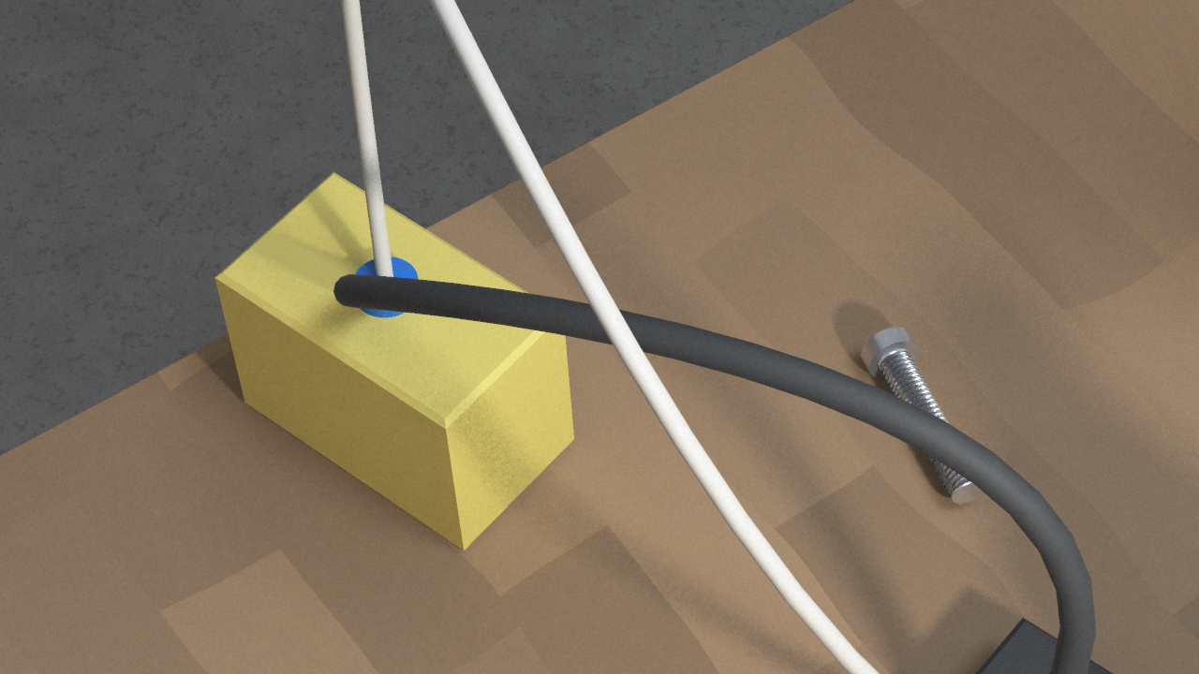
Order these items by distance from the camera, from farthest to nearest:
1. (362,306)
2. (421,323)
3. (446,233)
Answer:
1. (446,233)
2. (421,323)
3. (362,306)

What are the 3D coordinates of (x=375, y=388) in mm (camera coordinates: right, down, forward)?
(-71, 16, 890)

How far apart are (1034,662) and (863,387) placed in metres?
0.17

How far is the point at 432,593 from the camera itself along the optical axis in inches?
36.26

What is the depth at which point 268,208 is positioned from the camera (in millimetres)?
2191

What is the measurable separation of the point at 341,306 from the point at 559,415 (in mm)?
84

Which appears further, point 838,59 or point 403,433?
point 838,59

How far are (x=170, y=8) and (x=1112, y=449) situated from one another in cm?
151.2

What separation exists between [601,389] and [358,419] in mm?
96

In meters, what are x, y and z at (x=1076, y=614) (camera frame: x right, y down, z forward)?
(0.129, 0.075, 0.766)

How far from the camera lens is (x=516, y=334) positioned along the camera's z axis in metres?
0.89

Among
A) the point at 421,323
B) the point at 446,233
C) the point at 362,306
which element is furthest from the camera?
the point at 446,233

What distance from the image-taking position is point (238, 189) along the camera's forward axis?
220.4cm

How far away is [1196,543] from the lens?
920 mm

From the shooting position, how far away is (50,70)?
229.2cm

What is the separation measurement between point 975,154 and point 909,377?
0.12m

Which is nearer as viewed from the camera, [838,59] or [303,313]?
[303,313]

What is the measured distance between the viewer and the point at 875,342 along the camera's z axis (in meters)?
0.95

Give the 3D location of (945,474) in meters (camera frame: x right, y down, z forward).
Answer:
(0.113, 0.045, 0.926)

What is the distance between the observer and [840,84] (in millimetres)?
1050

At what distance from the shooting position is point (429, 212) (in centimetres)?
218.1

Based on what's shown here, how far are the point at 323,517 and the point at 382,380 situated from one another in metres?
0.08
